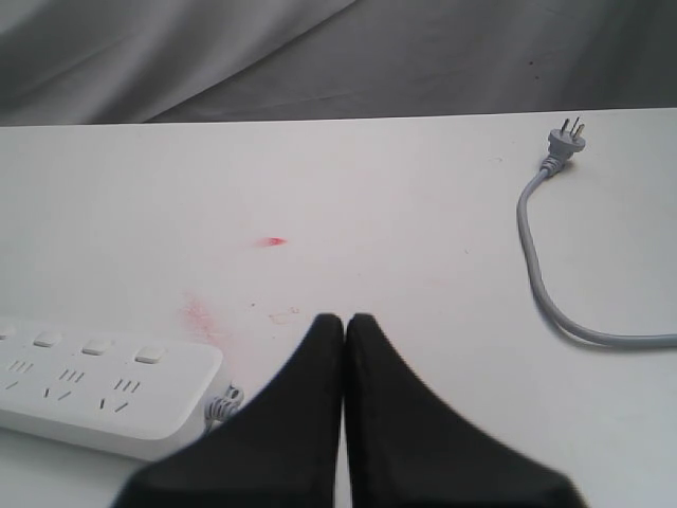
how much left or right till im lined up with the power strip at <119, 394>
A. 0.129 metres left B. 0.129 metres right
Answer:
A.
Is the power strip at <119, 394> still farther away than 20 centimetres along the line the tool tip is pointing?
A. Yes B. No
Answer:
B.
